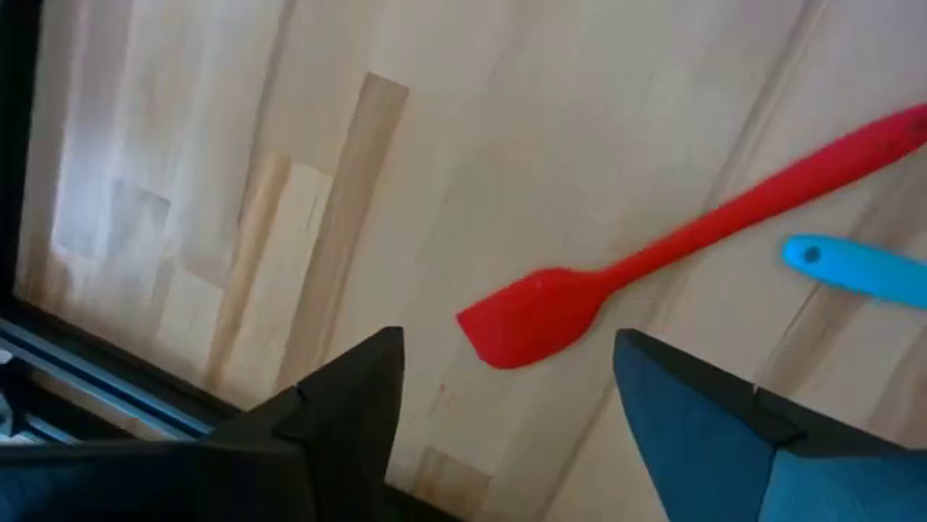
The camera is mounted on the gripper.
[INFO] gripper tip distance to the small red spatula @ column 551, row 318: 11.3 centimetres
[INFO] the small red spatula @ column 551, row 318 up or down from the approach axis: down
